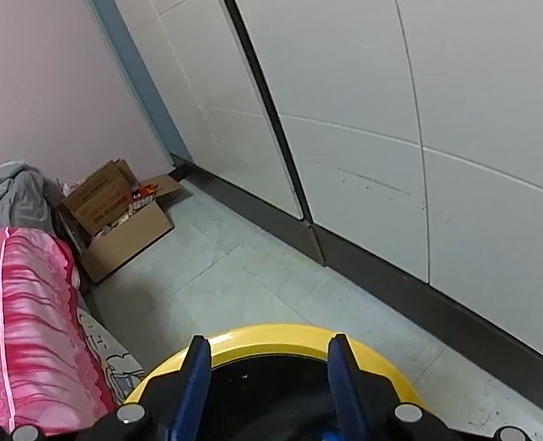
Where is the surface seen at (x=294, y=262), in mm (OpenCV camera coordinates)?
(74, 135, 1159)

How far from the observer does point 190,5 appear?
2.444 ft

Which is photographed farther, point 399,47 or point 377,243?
point 377,243

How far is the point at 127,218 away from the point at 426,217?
1.295 meters

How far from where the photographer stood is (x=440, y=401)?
66.1 centimetres

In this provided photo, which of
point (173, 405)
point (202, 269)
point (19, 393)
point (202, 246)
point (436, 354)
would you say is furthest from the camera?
point (202, 246)

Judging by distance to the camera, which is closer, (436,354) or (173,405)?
(173,405)

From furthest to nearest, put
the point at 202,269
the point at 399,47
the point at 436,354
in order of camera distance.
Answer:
the point at 202,269 → the point at 436,354 → the point at 399,47

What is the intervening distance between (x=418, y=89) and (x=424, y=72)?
3.1 cm

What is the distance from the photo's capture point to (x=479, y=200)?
458mm

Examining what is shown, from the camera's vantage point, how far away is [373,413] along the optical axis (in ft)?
0.251

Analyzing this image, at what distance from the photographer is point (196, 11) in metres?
0.745

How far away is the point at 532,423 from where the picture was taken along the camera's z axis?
526 mm

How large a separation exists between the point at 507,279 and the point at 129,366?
2.336 ft

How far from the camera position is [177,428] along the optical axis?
0.072 meters

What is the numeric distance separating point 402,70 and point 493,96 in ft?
0.446

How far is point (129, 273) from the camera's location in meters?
1.413

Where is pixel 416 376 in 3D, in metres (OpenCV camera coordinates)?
(0.338, 0.354, 0.730)

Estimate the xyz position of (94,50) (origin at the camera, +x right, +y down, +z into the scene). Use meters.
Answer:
(-0.833, -0.826, 1.436)

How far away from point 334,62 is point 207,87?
1.712ft

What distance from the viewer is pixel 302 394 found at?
0.329 m

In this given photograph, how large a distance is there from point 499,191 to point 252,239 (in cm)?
98.8

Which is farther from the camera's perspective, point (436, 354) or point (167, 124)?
point (167, 124)
